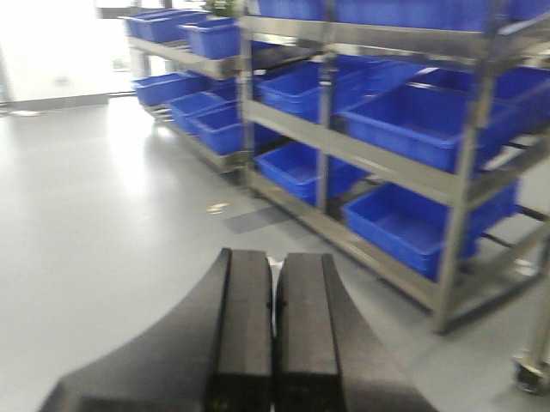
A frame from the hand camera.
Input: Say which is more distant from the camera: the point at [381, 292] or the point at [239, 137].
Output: point at [239, 137]
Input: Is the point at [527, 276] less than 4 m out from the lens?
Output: Yes
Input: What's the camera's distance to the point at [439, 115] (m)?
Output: 1.72
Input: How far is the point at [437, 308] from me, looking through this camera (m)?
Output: 1.55
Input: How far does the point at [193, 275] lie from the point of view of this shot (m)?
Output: 1.74
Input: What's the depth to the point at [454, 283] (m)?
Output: 1.53
